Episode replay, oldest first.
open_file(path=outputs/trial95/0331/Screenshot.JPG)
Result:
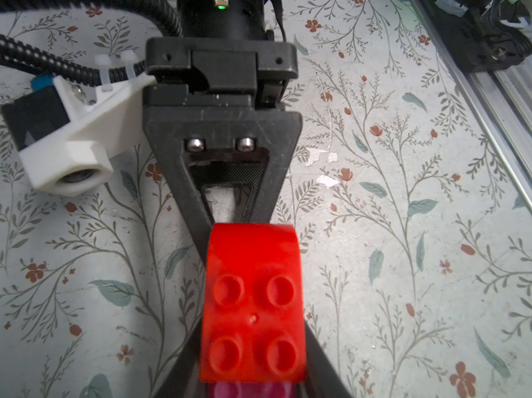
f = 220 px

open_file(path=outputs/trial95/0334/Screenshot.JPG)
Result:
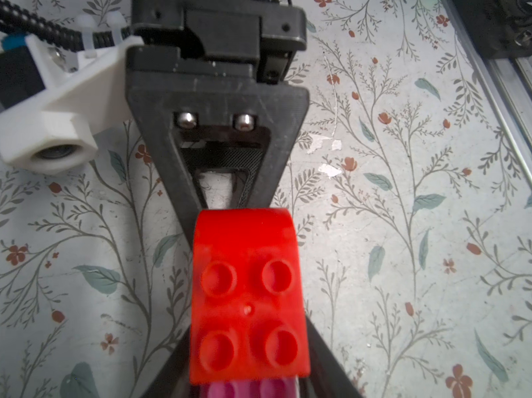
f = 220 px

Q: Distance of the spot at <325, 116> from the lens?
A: 20.0 centimetres
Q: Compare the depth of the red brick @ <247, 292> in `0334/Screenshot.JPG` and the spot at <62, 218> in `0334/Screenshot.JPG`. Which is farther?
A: the spot at <62, 218> in `0334/Screenshot.JPG`
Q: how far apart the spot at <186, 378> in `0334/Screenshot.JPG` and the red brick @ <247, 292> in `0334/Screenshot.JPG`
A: 2.9 centimetres
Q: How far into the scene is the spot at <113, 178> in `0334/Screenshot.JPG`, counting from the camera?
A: 16.1 centimetres
